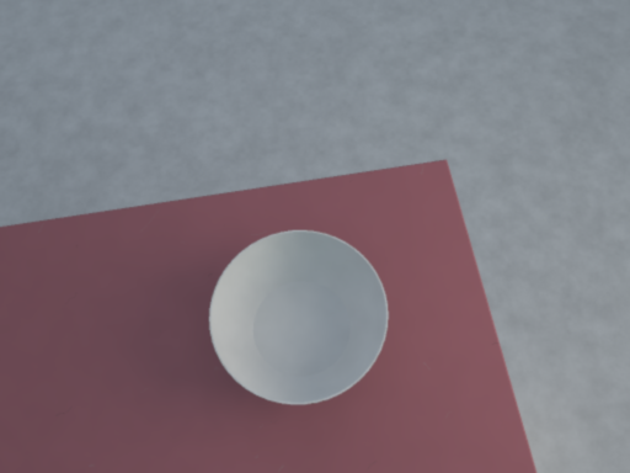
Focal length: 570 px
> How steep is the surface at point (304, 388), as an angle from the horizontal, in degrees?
~50 deg
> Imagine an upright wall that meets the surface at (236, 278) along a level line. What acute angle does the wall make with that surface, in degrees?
~25 deg
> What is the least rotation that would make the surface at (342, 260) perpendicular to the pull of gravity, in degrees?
~62 deg
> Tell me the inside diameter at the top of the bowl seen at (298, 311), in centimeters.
~14.9 centimetres
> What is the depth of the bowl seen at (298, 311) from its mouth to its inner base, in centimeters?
~5.1 centimetres
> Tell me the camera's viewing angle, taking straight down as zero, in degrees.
~24 deg
